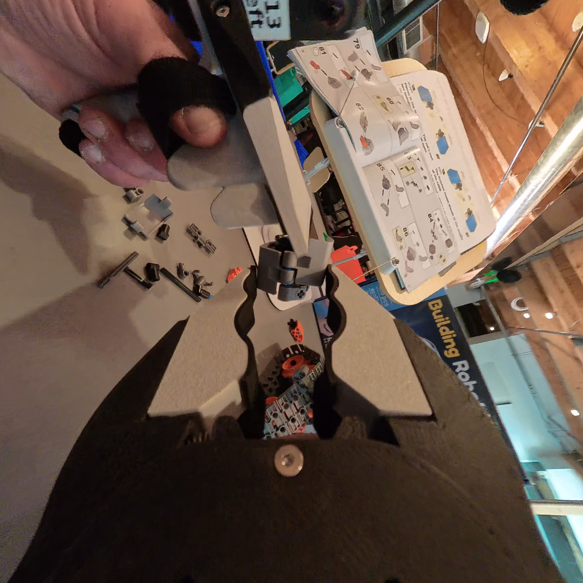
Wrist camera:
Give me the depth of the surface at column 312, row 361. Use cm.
29.7 cm
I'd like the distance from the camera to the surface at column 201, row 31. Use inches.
4.2 in
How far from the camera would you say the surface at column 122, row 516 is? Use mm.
42 mm
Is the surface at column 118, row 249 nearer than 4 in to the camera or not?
No
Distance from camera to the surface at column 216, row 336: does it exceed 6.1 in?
No
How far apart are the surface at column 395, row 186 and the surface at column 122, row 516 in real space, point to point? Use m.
0.387 m
